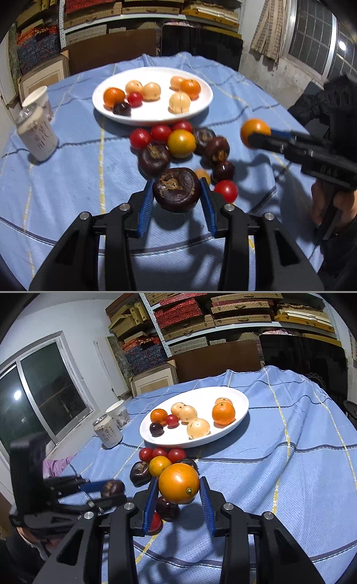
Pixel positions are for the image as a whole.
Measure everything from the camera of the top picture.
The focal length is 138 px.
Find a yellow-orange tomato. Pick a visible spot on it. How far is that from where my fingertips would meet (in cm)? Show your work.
Where the fingertips would meet: pixel (176, 183), depth ≈ 13.1 cm
Yellow-orange tomato: pixel (181, 143), depth ≈ 17.1 cm
Ahead = object depth − fingertip depth = 17.1 − 13.1 = 4.0 cm
Right of the fingertips ≈ 0.7 cm
Down from the fingertips ≈ -4.0 cm
Distance = √(ahead² + right² + down²) = √(4.0² + 0.7² + (-4.0)²) = 5.7 cm
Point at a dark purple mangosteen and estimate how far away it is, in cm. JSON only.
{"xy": [176, 189], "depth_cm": 10.4}
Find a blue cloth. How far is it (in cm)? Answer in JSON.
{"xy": [67, 179], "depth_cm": 14.8}
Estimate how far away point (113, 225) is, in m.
0.060
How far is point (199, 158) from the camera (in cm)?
19.8
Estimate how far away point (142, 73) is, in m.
0.336
